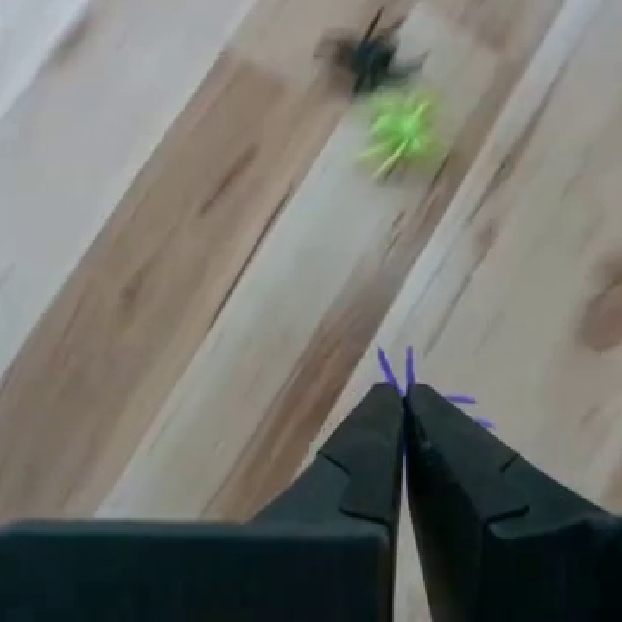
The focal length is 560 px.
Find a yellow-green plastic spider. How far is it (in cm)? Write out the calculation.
Pixel: (403, 130)
Endpoints: (372, 135), (432, 135)
Apparent size = 432 - 372 = 60 px
Real size: about 2.0 cm
Depth = focal length * real size / apparent size = 560 * 2.0 / 60 = 18.7 cm
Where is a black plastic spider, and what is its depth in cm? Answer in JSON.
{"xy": [360, 54], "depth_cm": 18.5}
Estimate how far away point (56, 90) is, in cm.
17.2
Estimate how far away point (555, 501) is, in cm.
6.3
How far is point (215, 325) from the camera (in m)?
0.170
